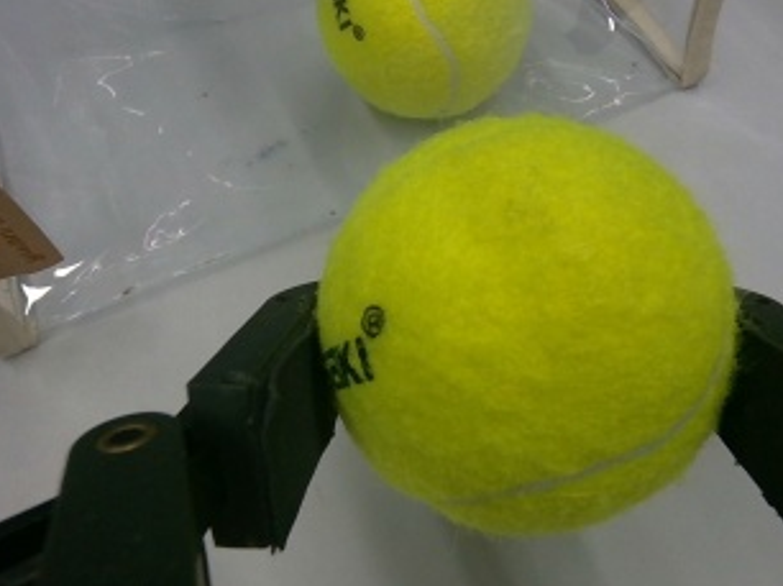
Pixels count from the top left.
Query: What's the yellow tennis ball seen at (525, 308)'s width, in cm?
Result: 5.7 cm
